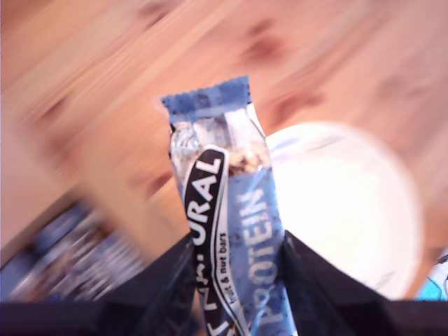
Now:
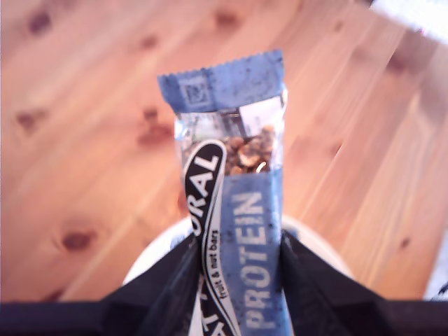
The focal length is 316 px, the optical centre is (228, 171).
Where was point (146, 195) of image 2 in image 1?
[276, 90]
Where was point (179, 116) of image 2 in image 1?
moved
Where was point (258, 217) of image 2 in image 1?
moved
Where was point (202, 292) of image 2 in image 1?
moved
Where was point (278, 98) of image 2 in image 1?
moved
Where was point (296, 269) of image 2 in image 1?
on the gripper
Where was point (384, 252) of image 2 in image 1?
out of view
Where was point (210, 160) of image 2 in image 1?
moved
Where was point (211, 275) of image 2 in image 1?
moved
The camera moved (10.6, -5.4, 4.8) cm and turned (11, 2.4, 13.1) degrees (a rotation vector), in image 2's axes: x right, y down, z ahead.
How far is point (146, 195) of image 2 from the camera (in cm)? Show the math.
Same point in image 1: (276, 90)
Lens distortion: small
With the camera's turn undone = (276, 90) rotated by (-11, -2.4, -13.1) degrees = (249, 145)
Parallax in x = 249 - 146 = 103 px
Pixels from centre = 249 - 228 = 21 px
Depth = (focal length × move right - pixels from centre × move ahead) / parallax = (316 × 10.6 - 21 × 4.8) / 103 = (3349.6 - 100.8) / 103 = 3248.8 / 103 = 31.5 cm
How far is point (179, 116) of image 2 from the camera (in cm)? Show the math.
Same point in image 1: it moved, so can't triangulate
Estimated depth ≈ 11.9 cm
